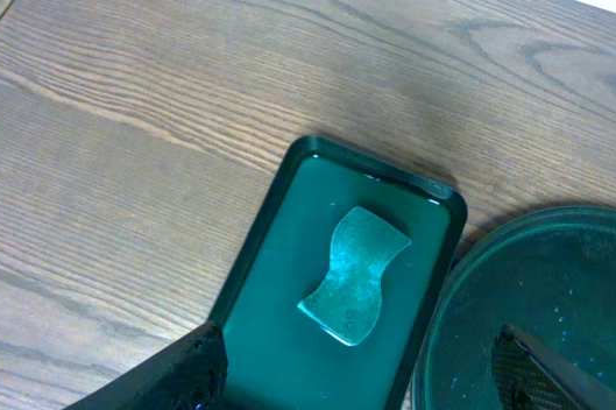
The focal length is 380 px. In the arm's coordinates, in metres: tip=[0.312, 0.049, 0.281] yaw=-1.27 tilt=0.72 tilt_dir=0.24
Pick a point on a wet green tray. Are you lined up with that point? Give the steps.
Wet green tray: pixel (302, 376)
Where the gripper would land, going straight down: (342, 320)
Error right in the image ≈ -0.037 m
Error up in the image ≈ -0.052 m
Image right, in the arm's axes = (cos(yaw), sin(yaw)) = (cos(-1.27), sin(-1.27)) = (0.296, -0.955)
Image up, in the arm's axes = (-sin(yaw), cos(yaw)) = (0.955, 0.296)
Move = error right * image right + error up * image up = -0.037 * (0.296, -0.955) + (-0.052) * (0.955, 0.296) = (-0.061, 0.020) m
Target = tip + move = (0.312, 0.049) + (-0.061, 0.020) = (0.251, 0.069) m
Distance to move = sqrt((-0.061)^2 + 0.020^2) = 0.064 m
Lined up (within 0.02 m)? 0.064 >= 0.02, so no
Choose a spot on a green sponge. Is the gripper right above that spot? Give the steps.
Green sponge: pixel (342, 304)
Where the gripper would land, going straight down: (342, 320)
Error right in the image ≈ -0.001 m
Error up in the image ≈ 0.015 m
Image right, in the arm's axes = (cos(yaw), sin(yaw)) = (cos(-1.27), sin(-1.27)) = (0.296, -0.955)
Image up, in the arm's axes = (-sin(yaw), cos(yaw)) = (0.955, 0.296)
Move = error right * image right + error up * image up = -0.001 * (0.296, -0.955) + 0.015 * (0.955, 0.296) = (0.014, 0.005) m
Target = tip + move = (0.312, 0.049) + (0.014, 0.005) = (0.326, 0.054) m
Distance to move = sqrt(0.014^2 + 0.005^2) = 0.015 m
Lined up (within 0.02 m)? 0.015 < 0.02, so yes
